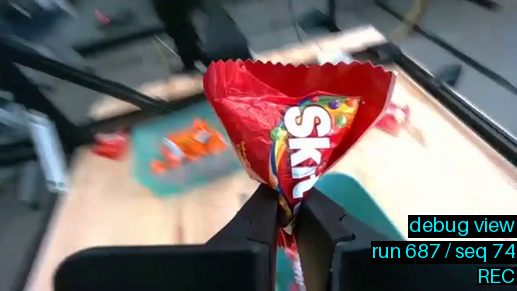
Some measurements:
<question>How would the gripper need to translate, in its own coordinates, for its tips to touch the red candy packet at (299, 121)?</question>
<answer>The red candy packet at (299, 121) is 0.2 cm right, 3.1 cm up and 0.6 cm back.</answer>
